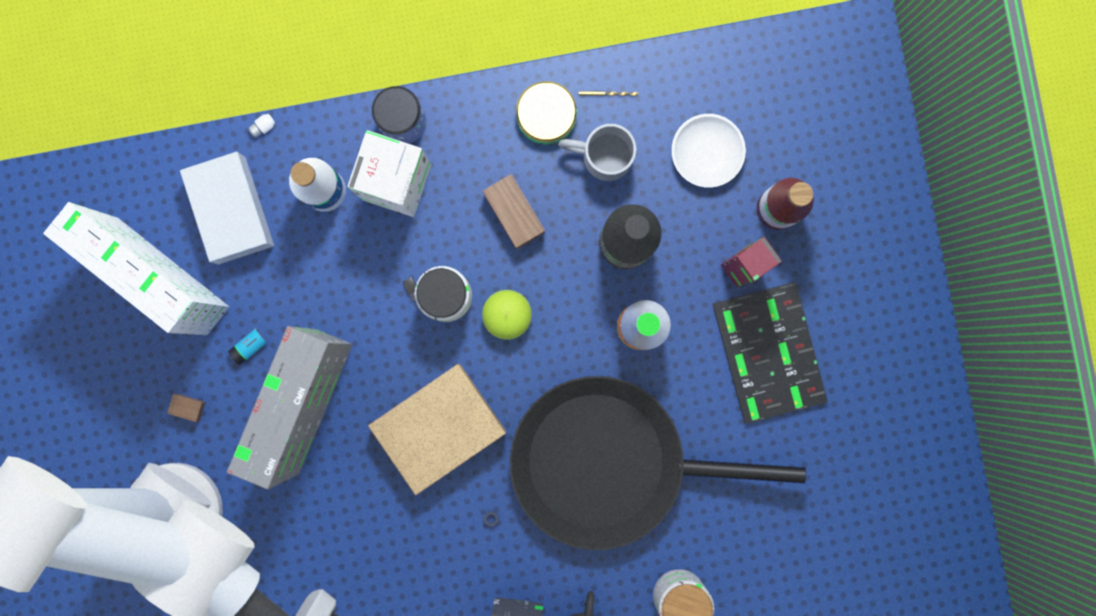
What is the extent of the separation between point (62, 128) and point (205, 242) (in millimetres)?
884

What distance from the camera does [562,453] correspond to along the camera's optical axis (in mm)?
2479

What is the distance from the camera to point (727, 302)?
97.45 inches

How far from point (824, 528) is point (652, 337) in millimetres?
406

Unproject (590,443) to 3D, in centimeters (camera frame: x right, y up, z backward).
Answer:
(5.9, -19.0, -247.9)

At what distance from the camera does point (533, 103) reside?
8.072 ft

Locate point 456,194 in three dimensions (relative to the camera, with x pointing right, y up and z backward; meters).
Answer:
(-0.128, 0.160, -2.492)

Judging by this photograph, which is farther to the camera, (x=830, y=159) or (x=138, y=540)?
(x=830, y=159)

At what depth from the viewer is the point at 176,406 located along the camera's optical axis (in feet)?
8.04

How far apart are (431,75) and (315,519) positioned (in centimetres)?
100.5

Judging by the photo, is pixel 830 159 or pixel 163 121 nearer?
pixel 830 159

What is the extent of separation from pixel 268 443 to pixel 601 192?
24.07 inches

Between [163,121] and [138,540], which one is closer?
[138,540]

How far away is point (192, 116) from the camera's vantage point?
3174 mm

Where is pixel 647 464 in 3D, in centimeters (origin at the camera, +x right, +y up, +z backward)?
(14.0, -22.0, -247.9)

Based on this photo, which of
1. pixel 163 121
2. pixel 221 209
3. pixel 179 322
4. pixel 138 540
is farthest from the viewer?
pixel 163 121

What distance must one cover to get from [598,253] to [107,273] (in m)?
0.68

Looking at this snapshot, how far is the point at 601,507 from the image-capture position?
247.7cm

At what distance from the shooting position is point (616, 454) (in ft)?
8.13

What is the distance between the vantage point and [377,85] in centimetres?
317.6

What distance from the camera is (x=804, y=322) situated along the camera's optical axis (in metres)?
2.48

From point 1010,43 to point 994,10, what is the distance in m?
0.06

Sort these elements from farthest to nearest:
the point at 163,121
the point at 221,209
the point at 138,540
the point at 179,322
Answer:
the point at 163,121
the point at 221,209
the point at 179,322
the point at 138,540
